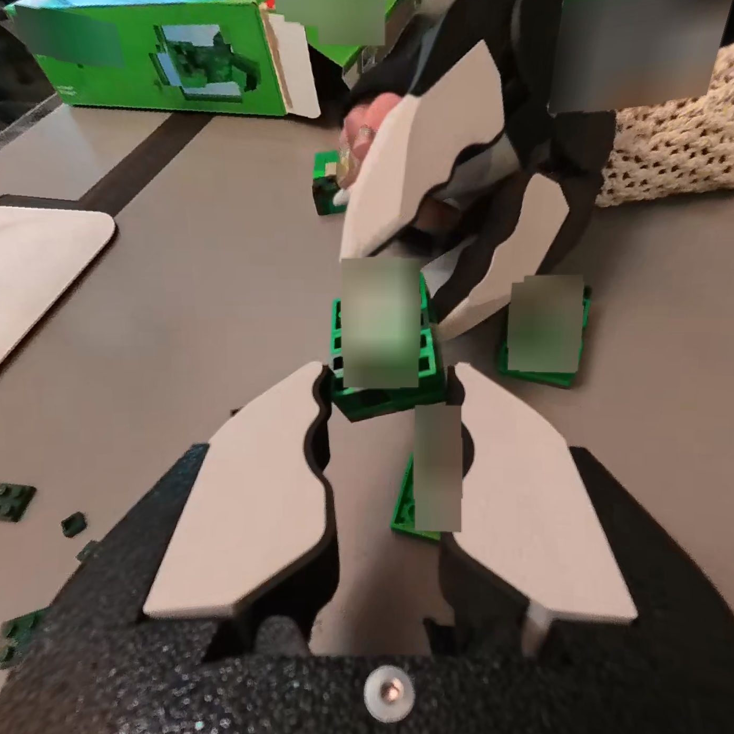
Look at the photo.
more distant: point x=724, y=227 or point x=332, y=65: point x=332, y=65
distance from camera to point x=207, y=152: 37 centimeters
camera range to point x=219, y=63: 37 centimeters
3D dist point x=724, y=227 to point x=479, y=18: 18 centimeters
